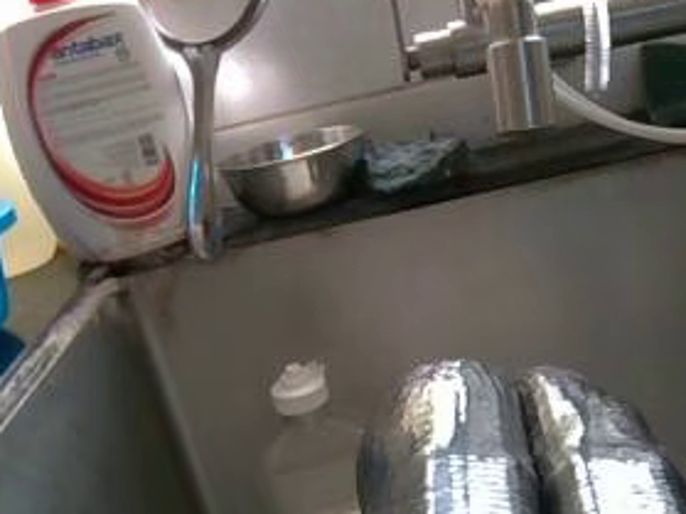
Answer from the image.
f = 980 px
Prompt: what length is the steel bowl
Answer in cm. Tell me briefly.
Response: I make the steel bowl about 7.6 cm.

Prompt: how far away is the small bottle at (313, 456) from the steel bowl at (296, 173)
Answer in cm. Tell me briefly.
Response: I get 15.4 cm.

